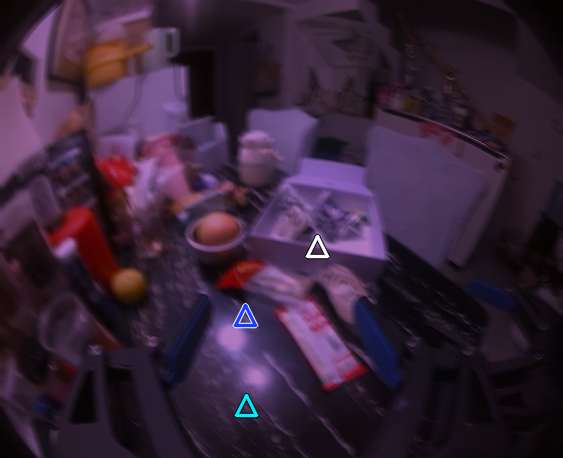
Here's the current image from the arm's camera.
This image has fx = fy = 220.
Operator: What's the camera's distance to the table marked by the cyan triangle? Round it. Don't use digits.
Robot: nineteen centimetres
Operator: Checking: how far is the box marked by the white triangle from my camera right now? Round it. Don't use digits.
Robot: thirty-two centimetres
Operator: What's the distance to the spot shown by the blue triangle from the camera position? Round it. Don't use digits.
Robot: twenty-nine centimetres
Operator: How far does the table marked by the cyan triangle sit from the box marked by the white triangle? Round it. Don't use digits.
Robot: twenty-four centimetres
